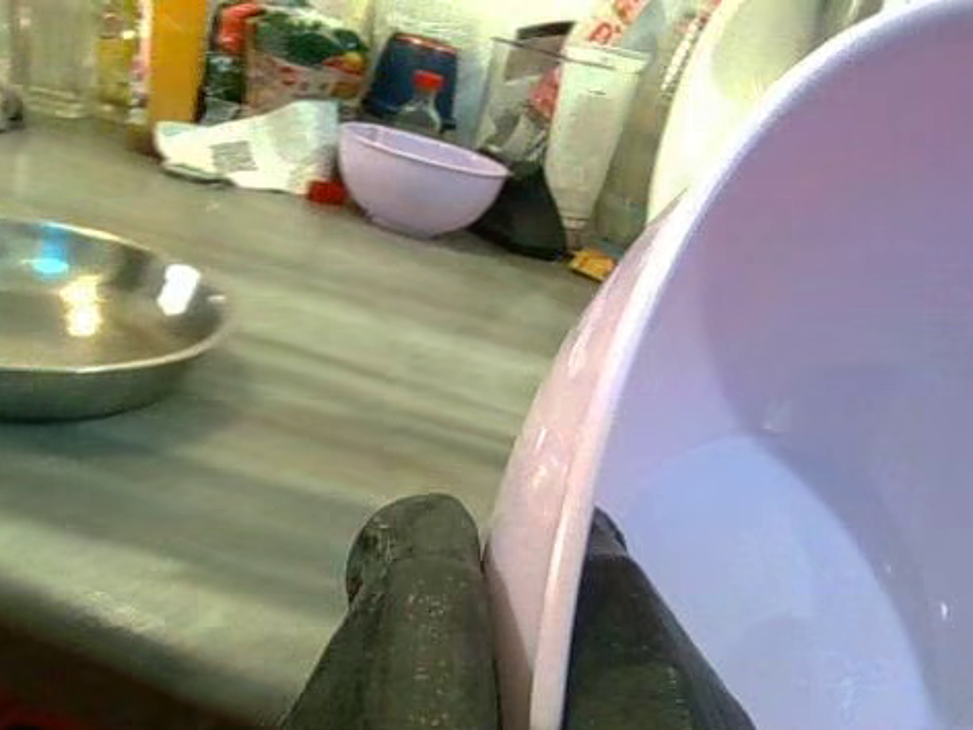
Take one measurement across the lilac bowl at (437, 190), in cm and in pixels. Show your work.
Real size ≈ 11.8 cm
Endpoints: (342, 166), (489, 204)
Size in the image = √((489 - 342)² + (204 - 166)²) = 152 px
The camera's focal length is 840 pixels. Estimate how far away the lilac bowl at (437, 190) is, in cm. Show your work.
Distance from the camera = focal length · real size / size in the image = 840 · 11.8 / 152 = 65.2 cm
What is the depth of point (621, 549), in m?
0.07
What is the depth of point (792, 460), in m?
0.14
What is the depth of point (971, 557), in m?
0.14
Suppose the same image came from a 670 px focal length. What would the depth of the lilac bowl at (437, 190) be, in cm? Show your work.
Distance from the camera = focal length · real size / size in the image = 670 · 11.8 / 152 = 52.0 cm
